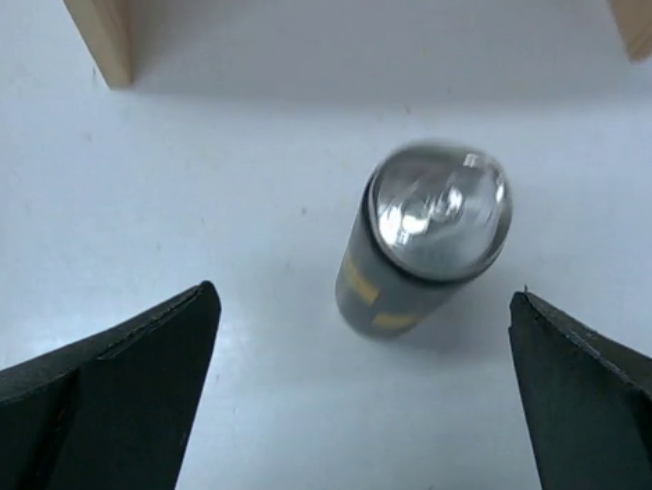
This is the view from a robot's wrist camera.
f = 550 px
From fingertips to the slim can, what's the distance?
About 5.5 centimeters
